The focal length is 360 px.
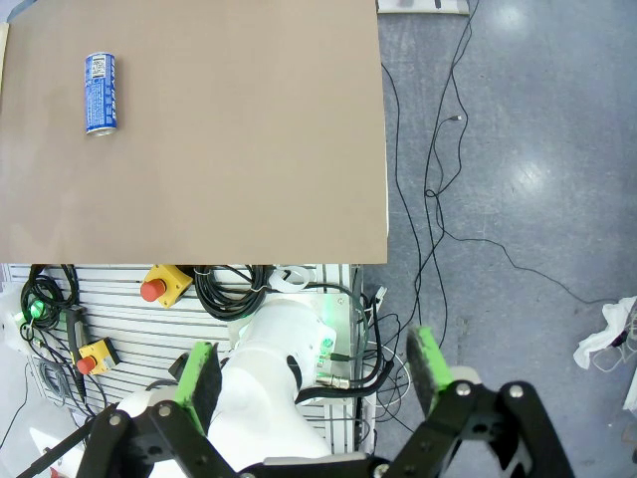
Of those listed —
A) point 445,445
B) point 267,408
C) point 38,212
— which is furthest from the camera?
point 38,212

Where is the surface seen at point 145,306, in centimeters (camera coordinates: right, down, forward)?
(-38.2, 13.6, 72.0)

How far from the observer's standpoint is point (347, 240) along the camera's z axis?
48.4cm

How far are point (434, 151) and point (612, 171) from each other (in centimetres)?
83.2

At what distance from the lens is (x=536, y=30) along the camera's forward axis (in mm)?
1084

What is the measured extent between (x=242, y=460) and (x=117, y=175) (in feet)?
1.52

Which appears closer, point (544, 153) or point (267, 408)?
point (267, 408)

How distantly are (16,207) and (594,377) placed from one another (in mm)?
2270

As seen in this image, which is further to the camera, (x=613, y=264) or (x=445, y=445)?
(x=613, y=264)

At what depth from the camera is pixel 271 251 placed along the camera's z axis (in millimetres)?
503

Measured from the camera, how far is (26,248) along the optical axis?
23.14 inches

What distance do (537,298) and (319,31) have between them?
53.47 inches

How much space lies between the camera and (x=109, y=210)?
0.53 metres

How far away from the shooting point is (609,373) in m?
1.29

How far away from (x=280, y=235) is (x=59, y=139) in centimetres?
46.5

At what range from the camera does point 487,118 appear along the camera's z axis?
1201 mm

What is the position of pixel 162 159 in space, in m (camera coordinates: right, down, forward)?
(-0.237, -0.128, 0.498)

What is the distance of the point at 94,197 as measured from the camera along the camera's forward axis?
0.53 m

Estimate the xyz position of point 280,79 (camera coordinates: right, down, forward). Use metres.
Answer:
(-0.053, -0.224, 0.450)

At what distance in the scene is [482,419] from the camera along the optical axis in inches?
3.88

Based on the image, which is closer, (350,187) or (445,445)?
(445,445)

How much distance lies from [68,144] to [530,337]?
169.3 centimetres

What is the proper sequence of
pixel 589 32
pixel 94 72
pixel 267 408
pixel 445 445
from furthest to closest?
pixel 589 32 → pixel 94 72 → pixel 267 408 → pixel 445 445
